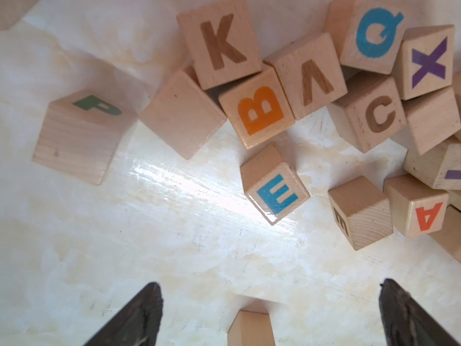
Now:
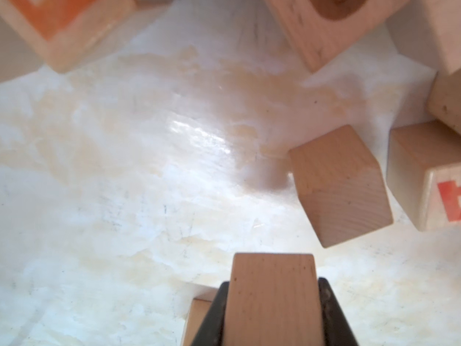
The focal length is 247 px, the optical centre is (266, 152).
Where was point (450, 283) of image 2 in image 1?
[417, 284]
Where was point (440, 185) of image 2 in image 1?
[416, 209]
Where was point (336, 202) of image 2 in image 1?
[366, 219]
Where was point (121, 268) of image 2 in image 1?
[191, 284]
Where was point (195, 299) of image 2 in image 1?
[240, 310]
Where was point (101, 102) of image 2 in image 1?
[223, 160]
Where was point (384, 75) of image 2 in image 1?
[383, 149]
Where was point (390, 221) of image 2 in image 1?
[392, 232]
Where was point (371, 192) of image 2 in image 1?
[384, 213]
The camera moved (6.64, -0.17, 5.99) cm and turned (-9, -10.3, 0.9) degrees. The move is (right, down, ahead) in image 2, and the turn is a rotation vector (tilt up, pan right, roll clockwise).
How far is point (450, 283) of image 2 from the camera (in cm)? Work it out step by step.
Same point in image 1: (417, 284)
Lens distortion: small, but non-square pixels can throw off triangulation
Depth by eye ≈ 16.5 cm
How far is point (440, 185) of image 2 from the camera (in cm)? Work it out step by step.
Same point in image 1: (416, 209)
Lens distortion: small
Corrected for the turn = (416, 209) rotated by (9, 10.3, -0.9) degrees = (481, 171)
Disparity in x = 481 − 440 = 41 px
Pixels from centre = 481 − 266 = 215 px
Depth = (focal length × move right − pixels from centre × move ahead) / disparity = (247 × 6.64 − 215 × 5.99) / 41 = (1640.08 − 1287.85) / 41 = 352.23 / 41 = 8.6 cm
